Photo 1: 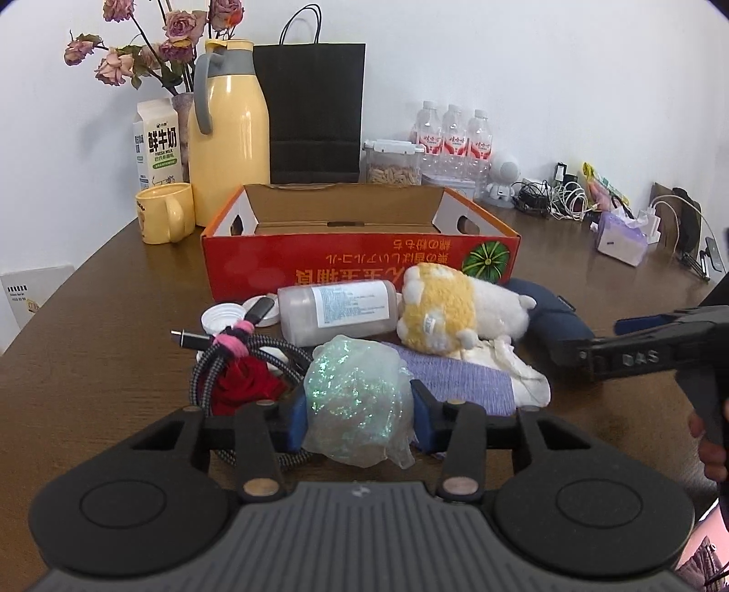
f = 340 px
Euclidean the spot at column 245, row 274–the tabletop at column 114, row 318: 15.7 centimeters
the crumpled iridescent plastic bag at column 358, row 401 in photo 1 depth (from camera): 13.2 centimeters
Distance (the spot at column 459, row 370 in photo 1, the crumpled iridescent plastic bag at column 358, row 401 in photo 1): 11.3 centimeters
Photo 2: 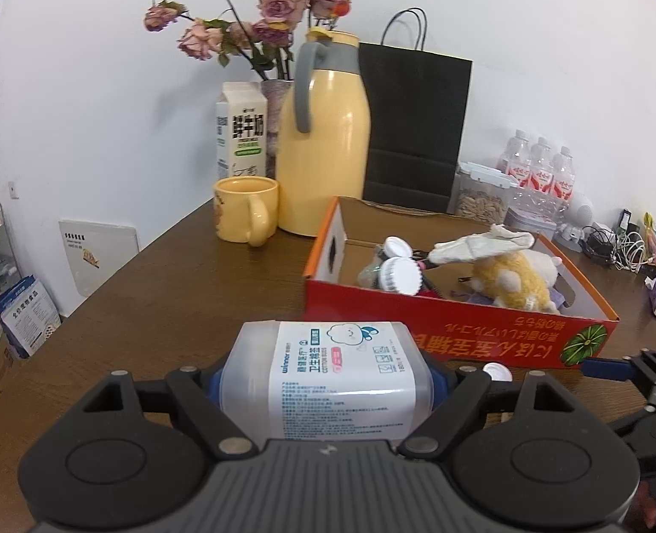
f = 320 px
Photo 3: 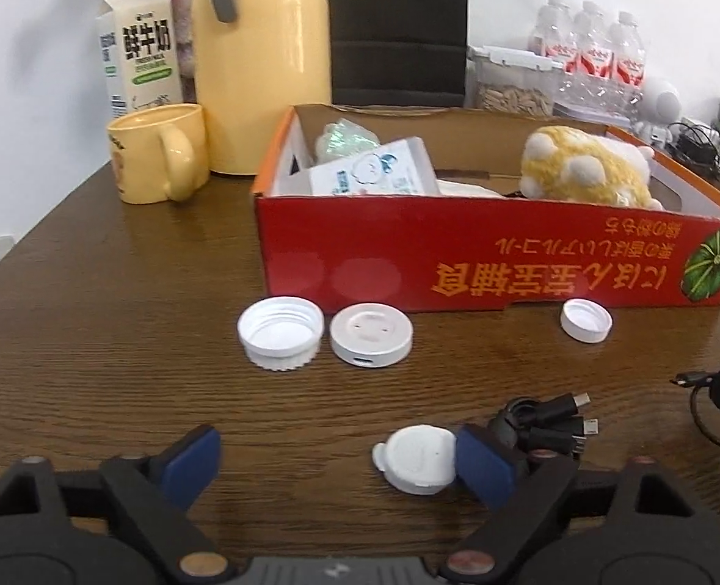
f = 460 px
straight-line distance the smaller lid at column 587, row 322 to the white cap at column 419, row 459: 13.4 centimeters
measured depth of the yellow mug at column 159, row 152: 35.9 centimeters
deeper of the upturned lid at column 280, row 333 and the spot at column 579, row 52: the spot at column 579, row 52
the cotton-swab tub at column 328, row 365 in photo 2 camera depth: 10.2 centimeters
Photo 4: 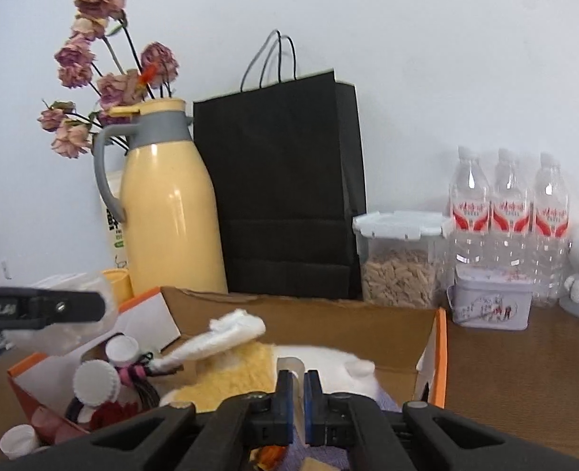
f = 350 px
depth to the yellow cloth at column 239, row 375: 19.2 centimeters
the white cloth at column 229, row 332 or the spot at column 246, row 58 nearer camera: the white cloth at column 229, row 332
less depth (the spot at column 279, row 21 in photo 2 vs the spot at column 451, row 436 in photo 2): the spot at column 451, row 436 in photo 2
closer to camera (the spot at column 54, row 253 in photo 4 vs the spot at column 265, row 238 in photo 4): the spot at column 265, row 238 in photo 4
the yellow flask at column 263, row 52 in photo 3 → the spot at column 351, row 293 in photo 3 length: 26.7 centimeters
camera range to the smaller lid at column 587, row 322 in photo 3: 22.9 centimeters
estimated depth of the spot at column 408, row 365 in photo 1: 23.5 centimeters
